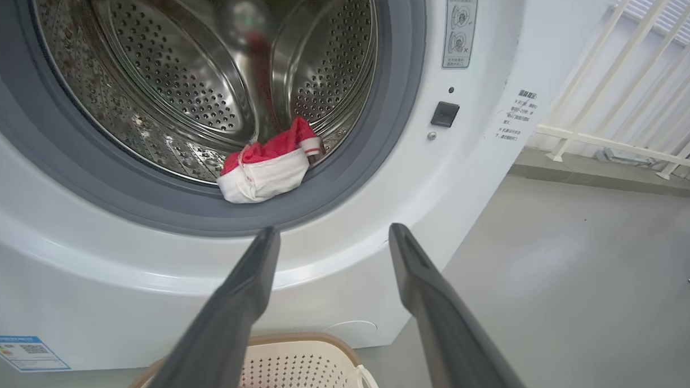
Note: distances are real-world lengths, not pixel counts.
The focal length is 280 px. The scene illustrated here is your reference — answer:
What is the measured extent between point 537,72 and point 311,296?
341mm

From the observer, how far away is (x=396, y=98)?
0.23 meters

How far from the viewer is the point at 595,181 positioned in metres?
1.32

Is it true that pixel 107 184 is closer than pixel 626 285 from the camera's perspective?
Yes

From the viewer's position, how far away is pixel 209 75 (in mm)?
504

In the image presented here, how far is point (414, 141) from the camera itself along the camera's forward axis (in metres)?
0.26

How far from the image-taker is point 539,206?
1.09 meters

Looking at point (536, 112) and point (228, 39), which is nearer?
point (536, 112)

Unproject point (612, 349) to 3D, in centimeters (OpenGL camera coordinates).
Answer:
(63.8, -37.4, -62.9)

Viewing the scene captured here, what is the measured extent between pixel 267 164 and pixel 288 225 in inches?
2.76

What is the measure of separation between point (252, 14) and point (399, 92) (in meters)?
0.39

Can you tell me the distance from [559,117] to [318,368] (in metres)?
1.56

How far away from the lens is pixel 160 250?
0.28 metres

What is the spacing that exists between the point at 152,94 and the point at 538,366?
0.94m

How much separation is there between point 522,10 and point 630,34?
1.51 meters

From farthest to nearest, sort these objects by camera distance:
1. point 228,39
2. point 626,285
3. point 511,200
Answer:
1. point 511,200
2. point 626,285
3. point 228,39

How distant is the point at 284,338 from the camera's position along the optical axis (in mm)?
379

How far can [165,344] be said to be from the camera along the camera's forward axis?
0.36 m

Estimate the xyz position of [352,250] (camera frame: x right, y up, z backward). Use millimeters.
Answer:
(9, -68, -332)

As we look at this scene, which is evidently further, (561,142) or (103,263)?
(561,142)

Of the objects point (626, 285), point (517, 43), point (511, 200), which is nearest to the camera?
point (517, 43)

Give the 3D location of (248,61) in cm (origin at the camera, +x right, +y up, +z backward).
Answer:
(-18.5, 25.4, -50.6)

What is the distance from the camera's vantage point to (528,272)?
0.79 metres
